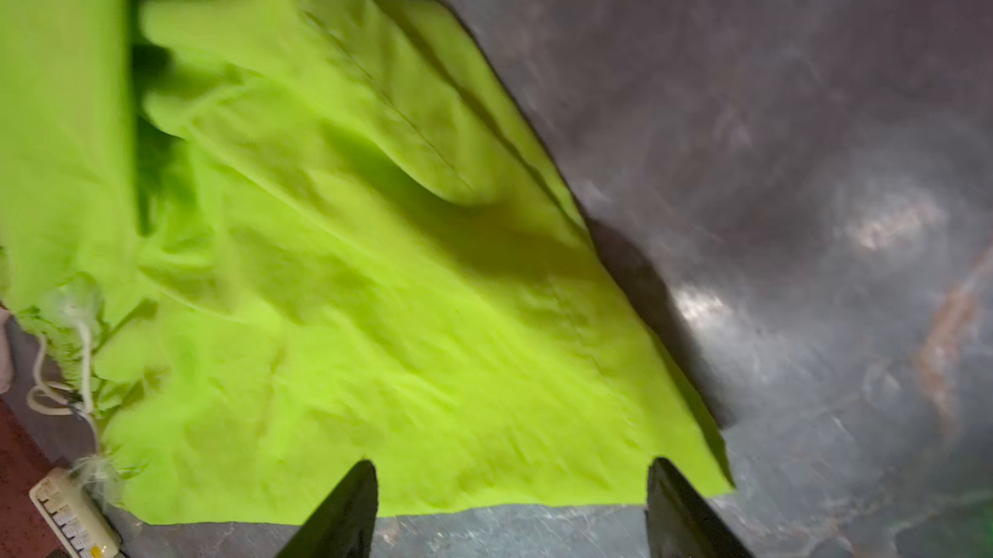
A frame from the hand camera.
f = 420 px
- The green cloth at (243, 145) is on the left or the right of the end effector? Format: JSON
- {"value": "left"}
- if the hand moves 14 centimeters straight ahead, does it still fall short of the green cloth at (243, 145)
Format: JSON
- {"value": false}
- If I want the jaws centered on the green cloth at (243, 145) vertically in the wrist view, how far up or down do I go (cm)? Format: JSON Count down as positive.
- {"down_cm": -5.1}
